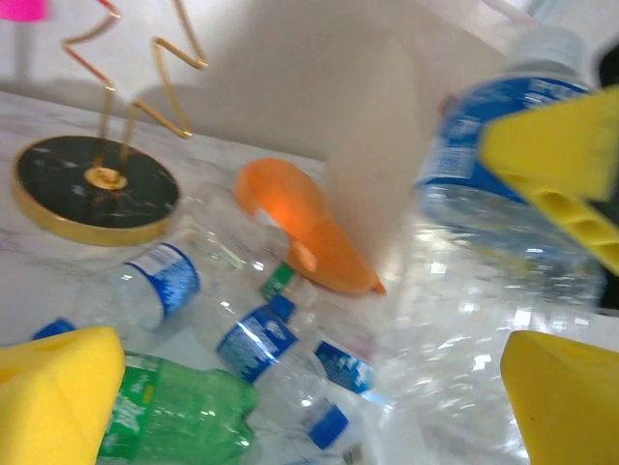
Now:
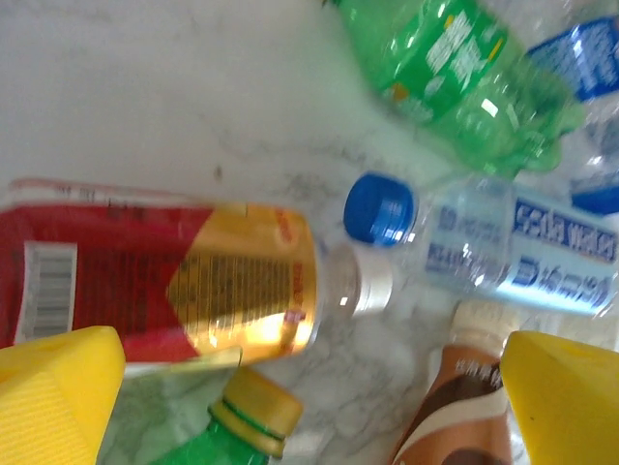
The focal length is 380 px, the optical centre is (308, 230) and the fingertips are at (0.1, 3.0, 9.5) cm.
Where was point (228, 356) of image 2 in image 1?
out of view
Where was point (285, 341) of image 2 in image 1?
out of view
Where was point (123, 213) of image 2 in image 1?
out of view
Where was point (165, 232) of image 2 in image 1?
out of view
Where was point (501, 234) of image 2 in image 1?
out of view
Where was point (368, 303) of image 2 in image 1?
out of view
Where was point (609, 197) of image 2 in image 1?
[325, 426]
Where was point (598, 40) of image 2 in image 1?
[253, 326]
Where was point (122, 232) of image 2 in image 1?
out of view
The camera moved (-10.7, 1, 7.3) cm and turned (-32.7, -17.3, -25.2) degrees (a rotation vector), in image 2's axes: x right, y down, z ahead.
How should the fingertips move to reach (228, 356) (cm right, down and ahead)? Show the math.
Same point in image 1: out of view, so can't triangulate
Estimated depth ≈ 12.1 cm
Right of the camera = (x - centre x) · depth / focal length = (228 - 308) · 12.1 / 380 = -2.5 cm
Down from the camera = (y - centre y) · depth / focal length = (356 - 230) · 12.1 / 380 = 4.0 cm
Offset = (right, down, depth) - fingertips = (-2.5, 4.0, 12.1) - (0.1, 3.0, 9.5) = (-2.6, 1.0, 2.6) cm
Between the fingers? no
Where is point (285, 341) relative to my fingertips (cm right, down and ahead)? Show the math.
Same point in image 1: out of view, so can't triangulate
Estimated depth ≈ 12.6 cm
Right of the camera = (x - centre x) · depth / focal length = (285 - 308) · 12.6 / 380 = -0.8 cm
Down from the camera = (y - centre y) · depth / focal length = (341 - 230) · 12.6 / 380 = 3.7 cm
Offset = (right, down, depth) - fingertips = (-0.8, 3.7, 12.6) - (0.1, 3.0, 9.5) = (-0.9, 0.7, 3.1) cm
Between the fingers? no
